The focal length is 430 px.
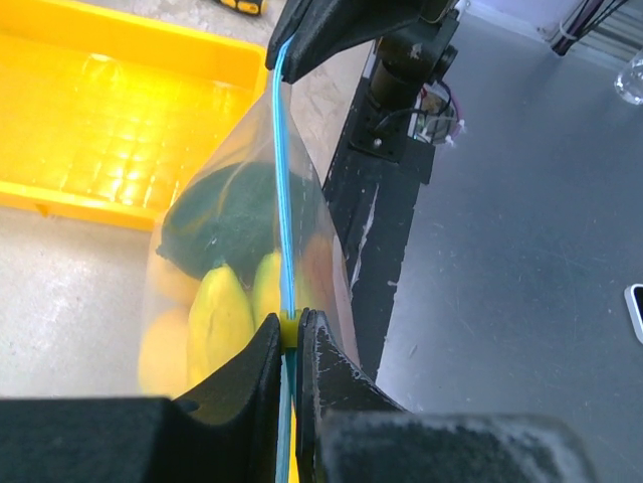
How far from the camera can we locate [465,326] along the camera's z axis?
472mm

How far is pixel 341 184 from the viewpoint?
51.7cm

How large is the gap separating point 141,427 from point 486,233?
54.3 centimetres

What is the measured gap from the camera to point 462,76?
0.640 m

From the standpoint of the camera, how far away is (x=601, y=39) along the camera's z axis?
744 millimetres

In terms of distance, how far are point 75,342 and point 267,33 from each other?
459 millimetres

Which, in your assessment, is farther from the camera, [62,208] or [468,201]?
[468,201]

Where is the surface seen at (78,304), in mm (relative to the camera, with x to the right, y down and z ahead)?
(-229, 59, 403)

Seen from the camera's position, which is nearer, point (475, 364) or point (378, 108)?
point (475, 364)

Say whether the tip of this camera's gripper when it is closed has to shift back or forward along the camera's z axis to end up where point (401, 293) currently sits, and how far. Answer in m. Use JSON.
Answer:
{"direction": "forward", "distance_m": 0.324}

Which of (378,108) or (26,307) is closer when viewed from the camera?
(26,307)

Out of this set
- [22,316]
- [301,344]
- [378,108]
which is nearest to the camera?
[301,344]

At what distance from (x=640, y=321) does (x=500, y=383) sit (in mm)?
208

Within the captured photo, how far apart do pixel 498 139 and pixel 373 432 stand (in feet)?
2.096

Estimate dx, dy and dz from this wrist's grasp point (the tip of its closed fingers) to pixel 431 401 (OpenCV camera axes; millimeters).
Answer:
(118, 135, 282)

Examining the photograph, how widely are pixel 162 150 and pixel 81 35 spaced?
16.8cm

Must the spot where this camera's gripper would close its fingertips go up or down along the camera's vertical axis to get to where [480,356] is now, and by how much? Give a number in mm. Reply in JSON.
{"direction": "down", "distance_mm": 98}

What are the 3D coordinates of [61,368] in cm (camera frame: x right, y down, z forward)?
(-23.1, 11.3, 37.9)

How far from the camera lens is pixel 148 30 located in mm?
486

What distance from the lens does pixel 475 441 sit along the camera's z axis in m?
0.031

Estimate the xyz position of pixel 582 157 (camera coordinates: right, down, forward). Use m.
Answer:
(0.378, -0.122, 0.621)

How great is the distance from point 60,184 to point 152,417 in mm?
493

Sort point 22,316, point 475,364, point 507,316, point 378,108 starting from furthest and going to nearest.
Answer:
point 378,108, point 507,316, point 475,364, point 22,316

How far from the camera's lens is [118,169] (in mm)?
466

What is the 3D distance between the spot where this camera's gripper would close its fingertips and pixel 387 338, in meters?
0.318

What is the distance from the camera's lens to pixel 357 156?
21.19 inches

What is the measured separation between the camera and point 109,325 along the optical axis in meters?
0.402
